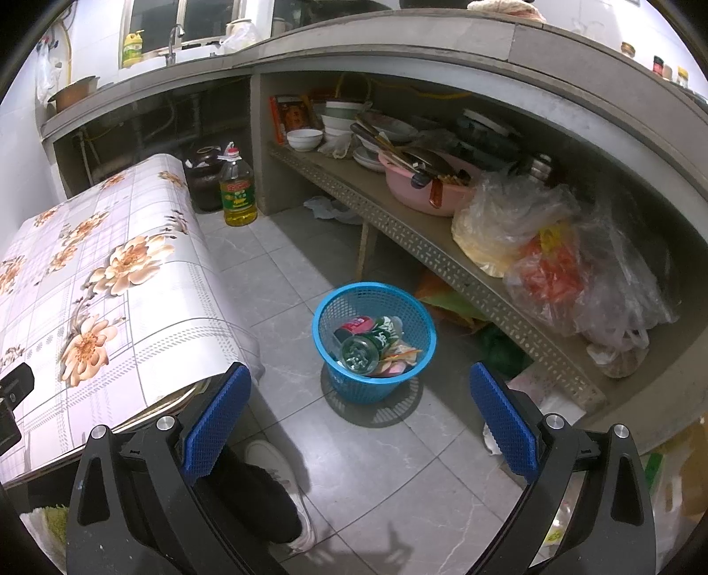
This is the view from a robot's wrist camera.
Q: Is point (254, 166) more remote from the camera than point (146, 167)?
A: yes
Q: Depth to point (183, 356), please.
A: 17.5 centimeters.
Q: is the camera less than 30 centimeters away from point (321, 427)
A: no
Q: Please report the distance between the lens and point (568, 317).
A: 32.3 centimeters or so.
Q: how far away is point (415, 484) from the camera in this shot
A: 50.6 centimeters or so.
Q: Find the depth of point (269, 380).
A: It's 65.8 centimeters away.
Q: distance point (568, 317) and point (415, 484)
A: It comes to 48.8 centimeters.
